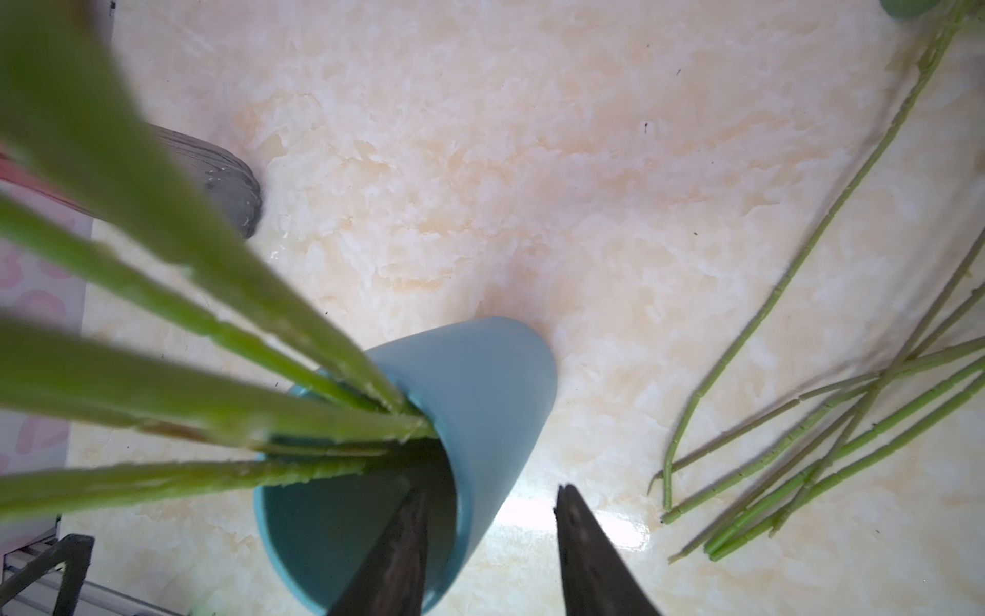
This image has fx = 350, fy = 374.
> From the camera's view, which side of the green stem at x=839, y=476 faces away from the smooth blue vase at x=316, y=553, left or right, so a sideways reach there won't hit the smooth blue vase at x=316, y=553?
right
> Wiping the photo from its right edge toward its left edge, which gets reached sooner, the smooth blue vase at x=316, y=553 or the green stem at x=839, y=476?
the green stem
